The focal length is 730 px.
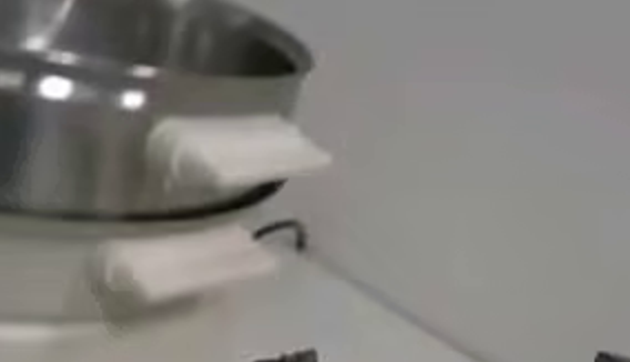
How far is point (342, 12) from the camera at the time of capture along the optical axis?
668mm

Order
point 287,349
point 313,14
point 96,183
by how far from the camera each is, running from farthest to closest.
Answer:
point 313,14 → point 287,349 → point 96,183

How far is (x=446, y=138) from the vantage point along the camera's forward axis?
607 millimetres

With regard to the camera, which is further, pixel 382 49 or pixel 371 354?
pixel 382 49

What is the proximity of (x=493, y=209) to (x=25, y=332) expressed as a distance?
36.2 centimetres

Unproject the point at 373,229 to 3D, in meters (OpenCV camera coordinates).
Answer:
(0.057, 0.046, 0.679)

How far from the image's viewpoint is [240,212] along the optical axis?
40.7 cm

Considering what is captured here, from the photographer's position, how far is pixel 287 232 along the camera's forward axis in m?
0.68

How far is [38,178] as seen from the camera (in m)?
0.33

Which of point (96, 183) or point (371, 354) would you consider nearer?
point (96, 183)

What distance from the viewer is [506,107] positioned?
1.852ft

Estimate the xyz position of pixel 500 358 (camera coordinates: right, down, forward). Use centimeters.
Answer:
(15.0, 14.3, 56.9)

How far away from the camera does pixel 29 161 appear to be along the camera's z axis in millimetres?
328

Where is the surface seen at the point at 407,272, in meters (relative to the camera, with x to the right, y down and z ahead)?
(0.084, 0.082, 0.649)

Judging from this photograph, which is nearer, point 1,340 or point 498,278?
point 1,340

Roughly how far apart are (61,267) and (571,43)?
37.7cm

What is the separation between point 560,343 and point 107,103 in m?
0.40

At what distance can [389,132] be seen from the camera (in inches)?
25.51

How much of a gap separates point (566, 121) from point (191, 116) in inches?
12.04

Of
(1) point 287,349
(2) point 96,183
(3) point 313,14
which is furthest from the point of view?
(3) point 313,14

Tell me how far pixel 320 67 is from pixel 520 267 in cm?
26.5

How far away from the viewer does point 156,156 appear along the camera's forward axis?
34.6 centimetres

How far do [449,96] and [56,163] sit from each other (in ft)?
1.16
